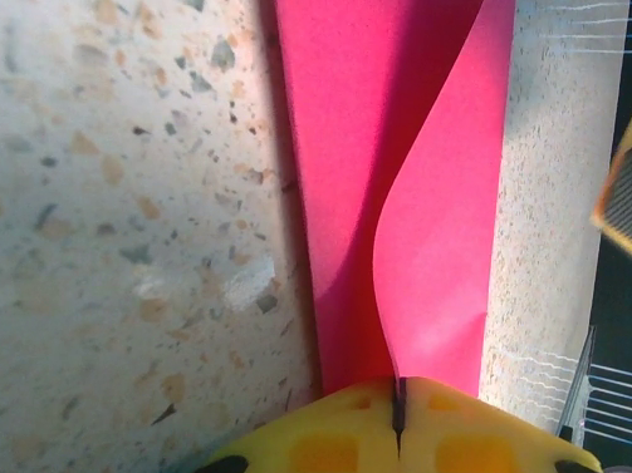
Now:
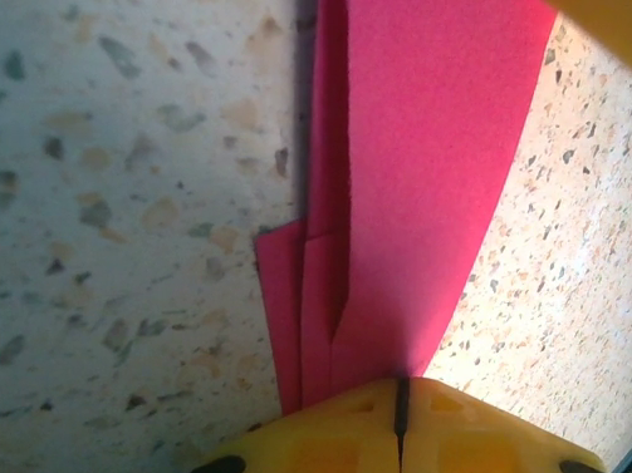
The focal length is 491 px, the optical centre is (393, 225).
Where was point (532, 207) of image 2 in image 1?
hidden
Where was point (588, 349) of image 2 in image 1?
hidden
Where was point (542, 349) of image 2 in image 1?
hidden
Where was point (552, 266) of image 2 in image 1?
hidden
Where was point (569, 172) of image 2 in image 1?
hidden
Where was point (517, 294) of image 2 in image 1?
hidden
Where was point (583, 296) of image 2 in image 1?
hidden
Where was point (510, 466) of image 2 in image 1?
on the gripper
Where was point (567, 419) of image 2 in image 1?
out of view
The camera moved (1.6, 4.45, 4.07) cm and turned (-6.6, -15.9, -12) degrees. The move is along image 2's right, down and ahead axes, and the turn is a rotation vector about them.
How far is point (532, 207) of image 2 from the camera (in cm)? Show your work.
In image 1: hidden, so can't triangulate
Depth ≈ 10.5 cm
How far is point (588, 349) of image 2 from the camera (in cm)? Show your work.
In image 1: hidden, so can't triangulate
Depth ≈ 17.4 cm
